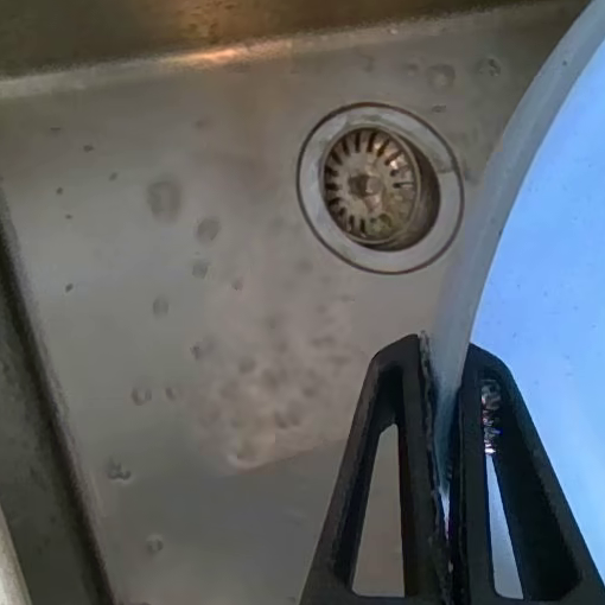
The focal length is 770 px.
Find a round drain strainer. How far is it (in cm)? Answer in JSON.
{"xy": [380, 186], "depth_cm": 51.8}
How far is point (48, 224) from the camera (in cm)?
44.6
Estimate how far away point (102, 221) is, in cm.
45.6
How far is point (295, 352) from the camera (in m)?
0.487
